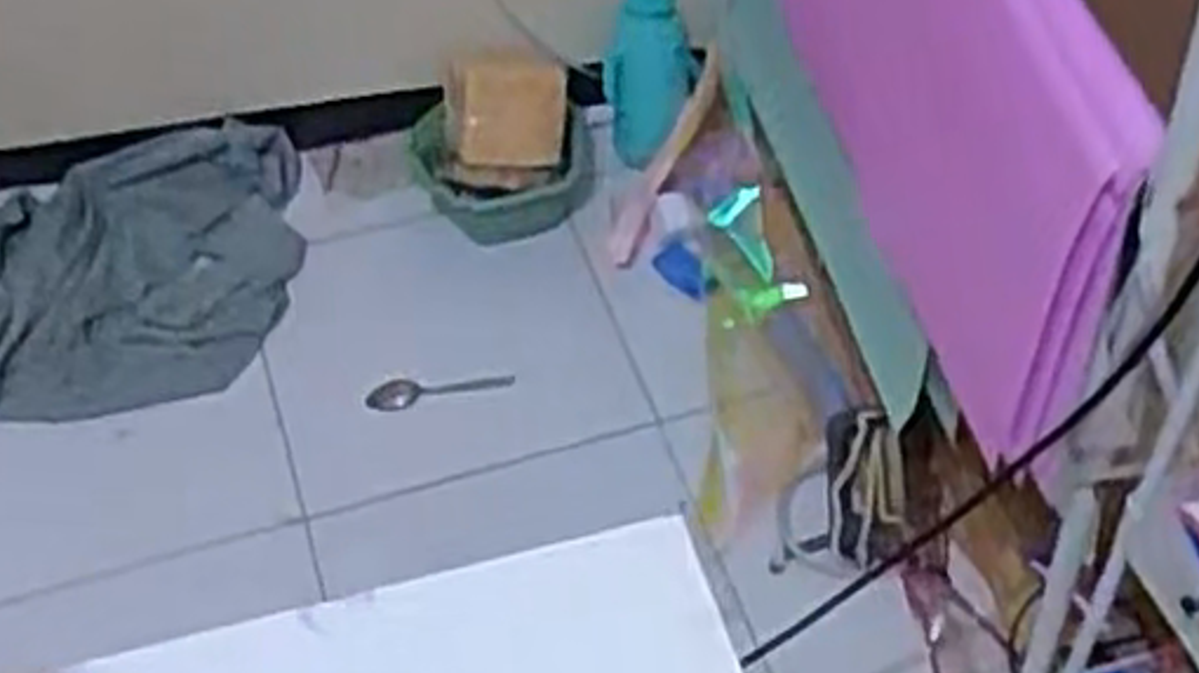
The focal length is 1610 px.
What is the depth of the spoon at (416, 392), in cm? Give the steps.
Edge pixels: (364, 404), (512, 375)
True size parallel to the image plane ≈ 17.4 cm
Apparent size = √((512 − 364)² + (404 − 375)²) = 151 px
Depth = focal length × true size / apparent size = 1610 × 17.4 / 151 = 185.5 cm
